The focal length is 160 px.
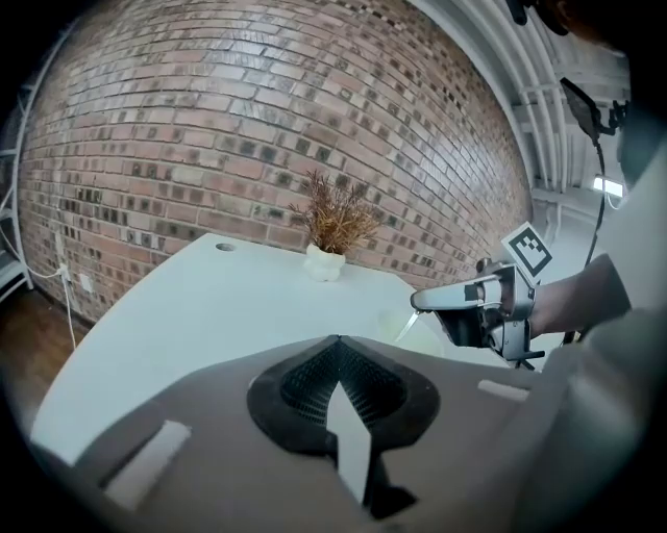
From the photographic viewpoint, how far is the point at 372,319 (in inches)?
13.05

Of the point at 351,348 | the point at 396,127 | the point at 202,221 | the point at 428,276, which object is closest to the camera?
the point at 351,348

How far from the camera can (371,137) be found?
18.44 inches

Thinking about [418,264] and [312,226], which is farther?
[418,264]

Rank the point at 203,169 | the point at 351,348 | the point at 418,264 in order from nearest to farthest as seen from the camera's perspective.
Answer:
the point at 351,348, the point at 203,169, the point at 418,264

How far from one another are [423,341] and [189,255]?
56.3 cm

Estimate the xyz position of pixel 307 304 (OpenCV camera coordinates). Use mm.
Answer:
(-53, 81, 300)

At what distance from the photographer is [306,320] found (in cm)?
25.9

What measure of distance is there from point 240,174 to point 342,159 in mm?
331

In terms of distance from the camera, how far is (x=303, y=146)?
16.60 inches

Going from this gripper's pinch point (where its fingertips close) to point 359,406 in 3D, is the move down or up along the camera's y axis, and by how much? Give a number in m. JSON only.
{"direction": "down", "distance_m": 0.037}

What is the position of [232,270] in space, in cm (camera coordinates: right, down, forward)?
(-22.1, 1.5, 30.4)

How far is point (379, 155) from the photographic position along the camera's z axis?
1.657 ft

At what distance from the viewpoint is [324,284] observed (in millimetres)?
401

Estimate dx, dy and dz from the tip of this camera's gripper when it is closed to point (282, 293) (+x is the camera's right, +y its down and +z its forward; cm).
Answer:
(-11.3, 0.6, 19.3)

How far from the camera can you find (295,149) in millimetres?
418

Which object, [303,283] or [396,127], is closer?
[303,283]

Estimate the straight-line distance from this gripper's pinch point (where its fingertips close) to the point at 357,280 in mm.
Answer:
411

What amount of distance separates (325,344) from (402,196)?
675 mm

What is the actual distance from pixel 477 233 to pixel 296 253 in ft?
4.125

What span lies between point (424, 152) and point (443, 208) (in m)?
0.309

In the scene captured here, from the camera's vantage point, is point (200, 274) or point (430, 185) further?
point (430, 185)

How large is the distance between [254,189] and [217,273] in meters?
0.294

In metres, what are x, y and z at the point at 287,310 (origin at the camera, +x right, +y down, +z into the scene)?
(-0.084, 0.083, 0.262)

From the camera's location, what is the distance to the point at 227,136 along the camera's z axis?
1.099 ft

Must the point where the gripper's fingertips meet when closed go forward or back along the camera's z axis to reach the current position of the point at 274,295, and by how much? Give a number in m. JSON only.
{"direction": "forward", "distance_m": 0.178}

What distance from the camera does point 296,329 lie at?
0.230 meters
